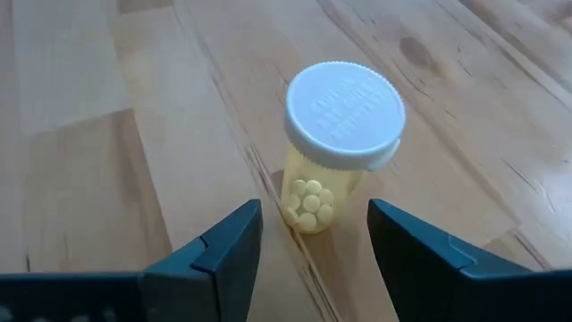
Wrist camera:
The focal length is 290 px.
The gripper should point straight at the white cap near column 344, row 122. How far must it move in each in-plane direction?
right by 0 millimetres / up by 43 millimetres
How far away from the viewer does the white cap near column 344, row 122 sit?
58 millimetres
